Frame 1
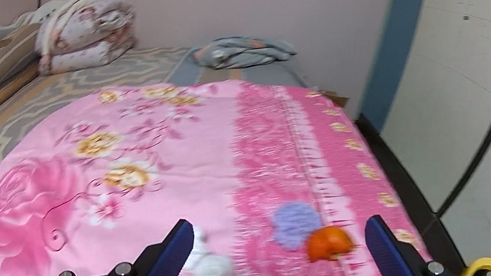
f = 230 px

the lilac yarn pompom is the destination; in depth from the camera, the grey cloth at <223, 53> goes closer
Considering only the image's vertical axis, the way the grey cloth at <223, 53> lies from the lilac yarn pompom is up.
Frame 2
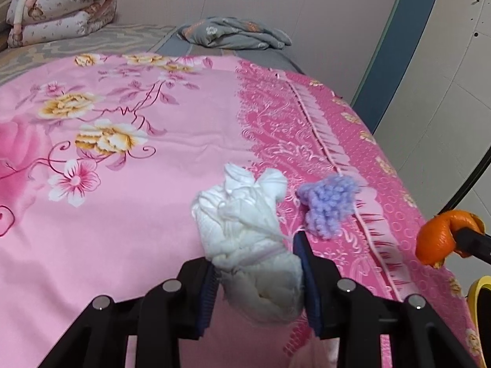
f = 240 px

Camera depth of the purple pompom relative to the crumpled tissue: farther.
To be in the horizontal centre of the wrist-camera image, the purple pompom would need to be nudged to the left.
